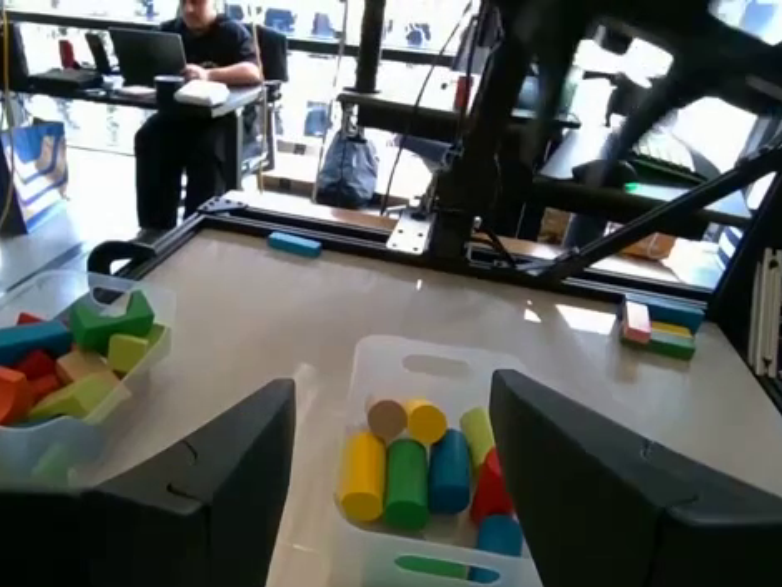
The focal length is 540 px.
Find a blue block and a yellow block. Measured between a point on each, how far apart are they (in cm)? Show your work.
Blue block: at (10, 341), depth ≈ 41.7 cm
Yellow block: at (361, 481), depth ≈ 37.6 cm
Difference across the image ≈ 28.7 cm
Depth difference = 41.7 − 37.6 = 4.1 cm
Straight-line distance = √(difference across the image² + depth difference²) = √(28.7² + 4.1²) = 29.0 cm
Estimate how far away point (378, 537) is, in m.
0.30
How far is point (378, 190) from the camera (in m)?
2.96
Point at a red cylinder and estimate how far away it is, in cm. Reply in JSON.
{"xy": [491, 504], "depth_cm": 36.4}
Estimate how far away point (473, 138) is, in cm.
63.3
